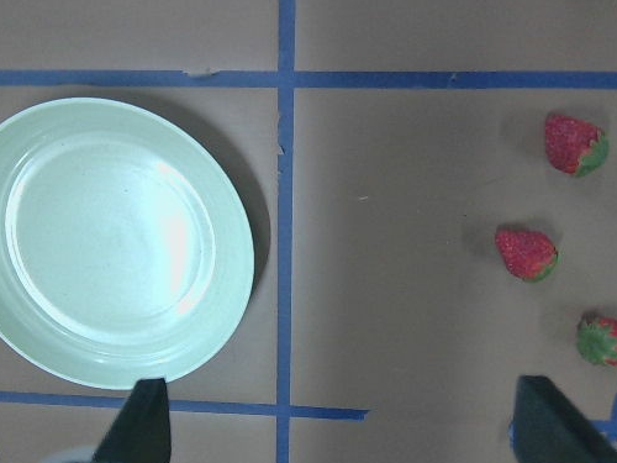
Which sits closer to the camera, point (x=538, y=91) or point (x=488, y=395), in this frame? point (x=538, y=91)
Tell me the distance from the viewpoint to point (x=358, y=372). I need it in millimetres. 408 mm
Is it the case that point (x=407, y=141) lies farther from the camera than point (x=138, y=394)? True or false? true
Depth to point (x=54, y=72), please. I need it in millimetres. 359 mm
